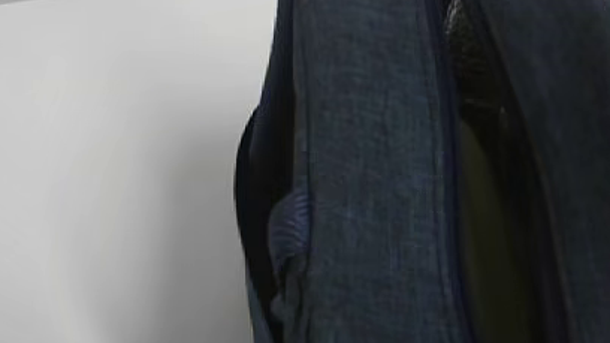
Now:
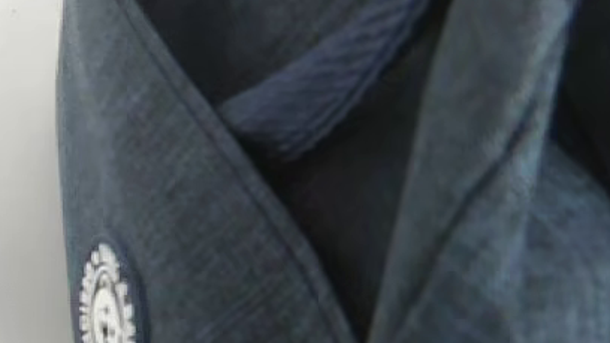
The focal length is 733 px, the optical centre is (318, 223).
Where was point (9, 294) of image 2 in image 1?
[229, 314]
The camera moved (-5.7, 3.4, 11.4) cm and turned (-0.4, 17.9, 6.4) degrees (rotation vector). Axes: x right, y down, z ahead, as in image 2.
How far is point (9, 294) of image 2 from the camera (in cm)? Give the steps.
Same point in image 1: (229, 314)
Lens distortion: small
Corrected for the turn = (229, 314) rotated by (0.4, -17.9, -6.4) degrees = (-8, 341)
Shift in y = 341 - 294 = 47 px
Pixels from centre = 341 - 223 = 118 px
Depth = (focal length × move down - pixels from centre × move ahead) / shift = (733 × 3.4 - 118 × 11.4) / 47 = (2492.2 - 1345.2) / 47 = 1147 / 47 = 24.4 cm
